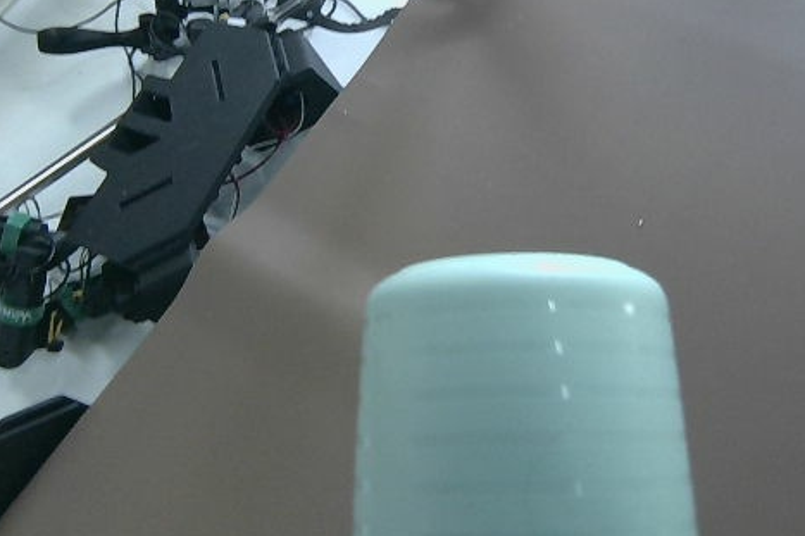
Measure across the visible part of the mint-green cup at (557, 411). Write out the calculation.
Real size ≈ 5.0 cm
Edges: (359, 411), (681, 411)
Size in pixels = 681 - 359 = 322 px
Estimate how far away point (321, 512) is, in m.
0.509
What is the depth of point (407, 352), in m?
0.121
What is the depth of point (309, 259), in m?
0.593
